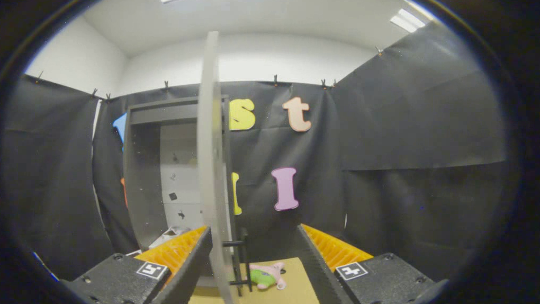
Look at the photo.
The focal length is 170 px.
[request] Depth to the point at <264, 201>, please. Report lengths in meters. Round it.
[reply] about 1.05 m
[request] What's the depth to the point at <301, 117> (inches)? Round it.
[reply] about 46 in
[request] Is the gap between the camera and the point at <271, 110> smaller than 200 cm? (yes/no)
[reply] yes
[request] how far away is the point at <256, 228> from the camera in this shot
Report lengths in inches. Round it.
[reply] about 40 in
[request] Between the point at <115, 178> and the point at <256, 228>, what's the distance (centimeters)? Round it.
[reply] about 105 cm
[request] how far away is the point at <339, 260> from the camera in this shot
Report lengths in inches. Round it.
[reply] about 3 in
